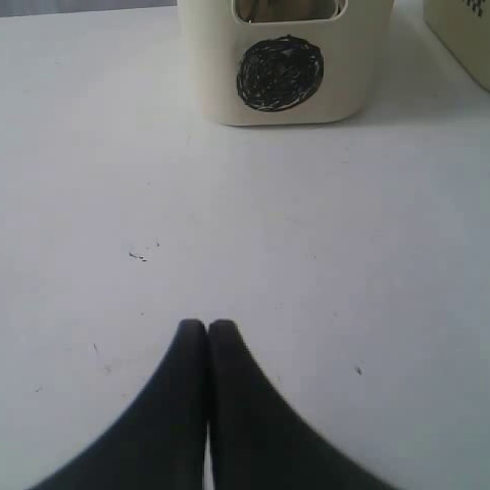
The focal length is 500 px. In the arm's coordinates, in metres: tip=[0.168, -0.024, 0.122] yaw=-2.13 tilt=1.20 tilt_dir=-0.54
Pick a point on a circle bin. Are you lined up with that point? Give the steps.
Circle bin: pixel (284, 92)
Going straight down, the gripper lands: below the image
Error right in the image: about 0.058 m
Error up in the image: about 0.276 m
Image right, in the arm's axes = (cos(yaw), sin(yaw)) = (cos(-2.13), sin(-2.13)) = (-0.531, -0.848)
Image up, in the arm's axes = (-sin(yaw), cos(yaw)) = (0.848, -0.531)
Move = error right * image right + error up * image up = 0.058 * (-0.531, -0.848) + 0.276 * (0.848, -0.531) = (0.203, -0.196) m
New position = tip + move = (0.168, -0.024) + (0.203, -0.196) = (0.371, -0.220) m
Length of the move = sqrt(0.203^2 + (-0.196)^2) = 0.282 m
Lined up (within 0.02 m)? 0.282 >= 0.02, so no
